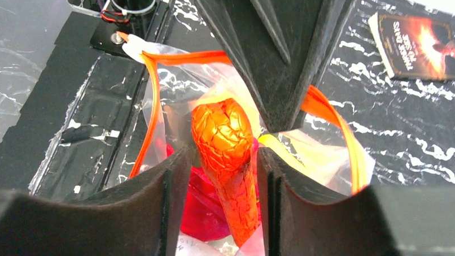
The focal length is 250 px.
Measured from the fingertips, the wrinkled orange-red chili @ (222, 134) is 27mm away.
